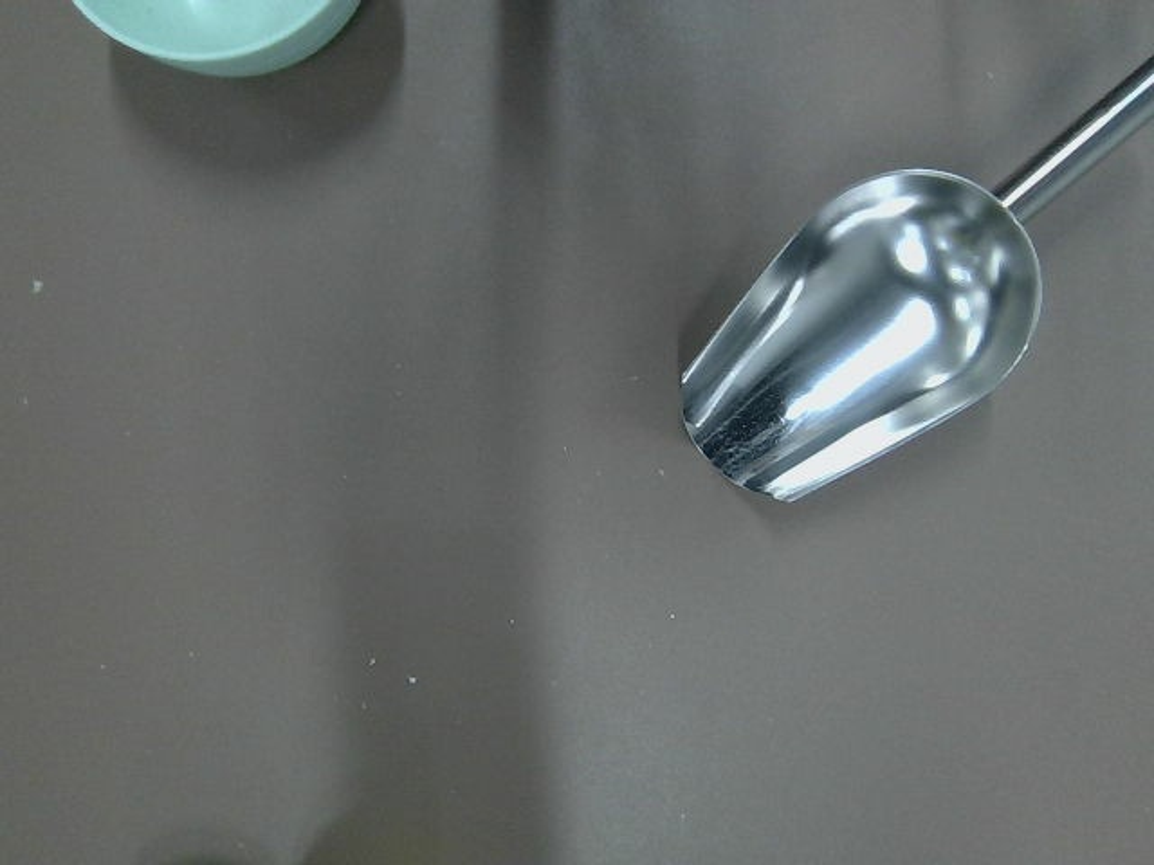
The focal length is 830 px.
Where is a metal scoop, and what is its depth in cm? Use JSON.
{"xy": [895, 310], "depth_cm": 33.9}
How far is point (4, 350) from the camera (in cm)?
37.8
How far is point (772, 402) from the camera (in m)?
0.35
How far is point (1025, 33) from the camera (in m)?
0.36
